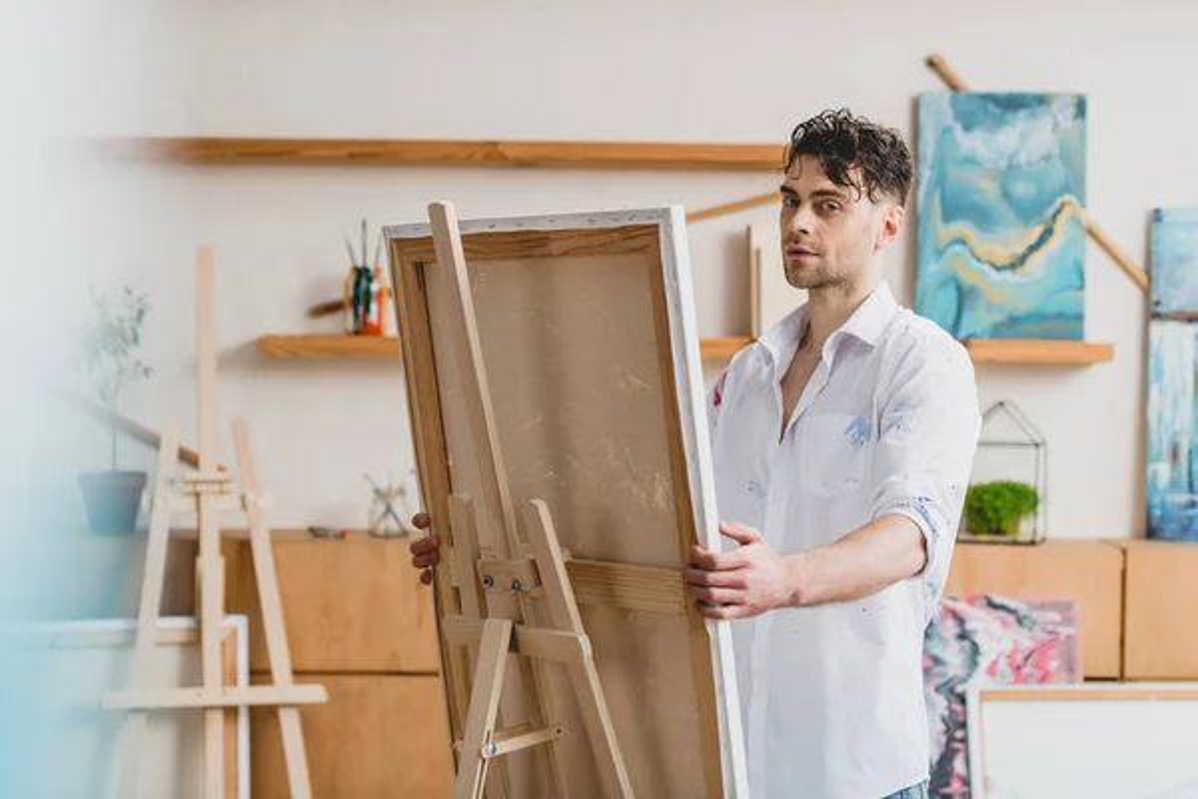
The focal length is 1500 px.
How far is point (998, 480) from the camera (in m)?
3.84
